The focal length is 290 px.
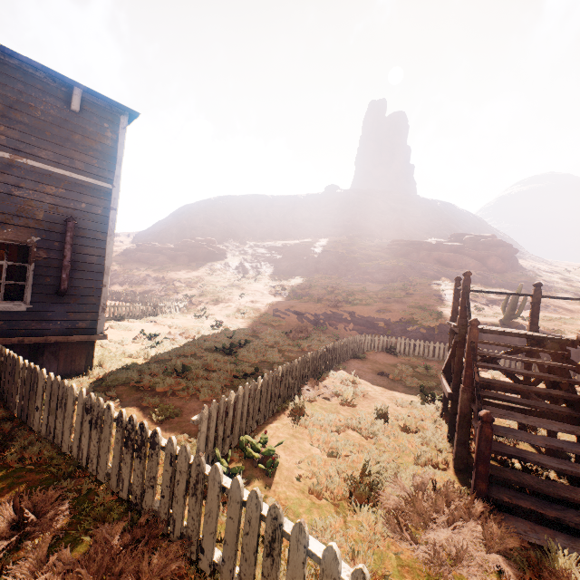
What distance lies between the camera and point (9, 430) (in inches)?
192

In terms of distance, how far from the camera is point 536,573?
3002 mm

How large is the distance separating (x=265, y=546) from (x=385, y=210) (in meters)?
72.0

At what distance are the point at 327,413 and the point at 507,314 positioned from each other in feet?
51.1

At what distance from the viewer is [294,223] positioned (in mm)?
65875

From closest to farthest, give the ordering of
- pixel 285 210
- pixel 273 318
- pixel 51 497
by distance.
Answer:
pixel 51 497 < pixel 273 318 < pixel 285 210

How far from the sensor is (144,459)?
344 centimetres

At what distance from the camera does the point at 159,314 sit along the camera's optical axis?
66.7ft

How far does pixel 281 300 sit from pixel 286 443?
2418 centimetres

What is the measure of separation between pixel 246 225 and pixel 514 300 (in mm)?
55697

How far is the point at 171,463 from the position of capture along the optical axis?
124 inches

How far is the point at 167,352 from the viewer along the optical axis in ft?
35.7

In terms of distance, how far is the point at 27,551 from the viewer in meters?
2.59

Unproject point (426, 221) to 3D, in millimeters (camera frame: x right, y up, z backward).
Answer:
(30894, 15498, -65688)

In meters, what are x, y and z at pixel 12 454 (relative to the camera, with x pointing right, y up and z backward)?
(-4.12, -2.44, -4.30)

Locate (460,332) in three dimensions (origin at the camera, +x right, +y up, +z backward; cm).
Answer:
(360, -89, -611)

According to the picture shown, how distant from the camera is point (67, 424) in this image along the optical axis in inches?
171

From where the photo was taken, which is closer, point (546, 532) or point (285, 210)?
point (546, 532)

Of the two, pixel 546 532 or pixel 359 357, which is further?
pixel 359 357

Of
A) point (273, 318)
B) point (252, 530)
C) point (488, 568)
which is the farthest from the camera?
point (273, 318)

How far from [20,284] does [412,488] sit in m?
8.85

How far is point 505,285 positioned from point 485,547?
4044 cm
